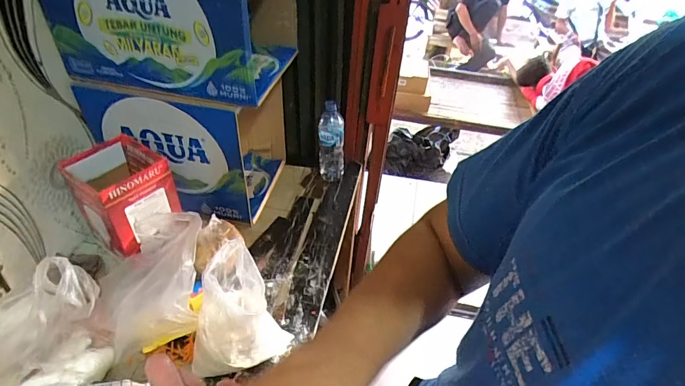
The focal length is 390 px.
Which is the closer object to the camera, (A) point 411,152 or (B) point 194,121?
(B) point 194,121

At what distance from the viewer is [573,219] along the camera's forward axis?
0.211 m

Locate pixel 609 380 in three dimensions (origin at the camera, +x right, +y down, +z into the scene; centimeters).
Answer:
(11.4, 8.0, 16.8)

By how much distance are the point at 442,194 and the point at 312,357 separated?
7.858 ft

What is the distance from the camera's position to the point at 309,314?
773mm

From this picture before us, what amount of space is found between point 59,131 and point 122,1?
29.9cm

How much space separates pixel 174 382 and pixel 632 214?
10.84 inches

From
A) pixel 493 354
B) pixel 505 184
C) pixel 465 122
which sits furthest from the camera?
pixel 465 122

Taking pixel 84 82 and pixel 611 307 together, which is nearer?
pixel 611 307

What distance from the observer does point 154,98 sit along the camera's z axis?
2.512 feet

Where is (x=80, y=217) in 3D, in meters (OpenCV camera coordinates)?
(-0.565, 0.052, 0.849)

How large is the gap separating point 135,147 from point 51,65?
0.204 meters

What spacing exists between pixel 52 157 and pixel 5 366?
1.278ft

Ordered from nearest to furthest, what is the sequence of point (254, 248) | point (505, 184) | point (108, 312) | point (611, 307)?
1. point (611, 307)
2. point (505, 184)
3. point (108, 312)
4. point (254, 248)

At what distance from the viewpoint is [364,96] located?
106.3 centimetres

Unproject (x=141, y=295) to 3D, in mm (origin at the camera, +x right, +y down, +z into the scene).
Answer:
(-354, 180, 694)

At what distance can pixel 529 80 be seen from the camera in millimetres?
2535

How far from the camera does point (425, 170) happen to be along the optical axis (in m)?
2.502

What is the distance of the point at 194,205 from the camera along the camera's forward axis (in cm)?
92.9

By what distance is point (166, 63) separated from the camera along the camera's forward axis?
2.349 feet

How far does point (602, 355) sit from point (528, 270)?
0.060 metres

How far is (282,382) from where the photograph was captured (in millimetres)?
227

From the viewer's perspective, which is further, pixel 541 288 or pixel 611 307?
pixel 541 288
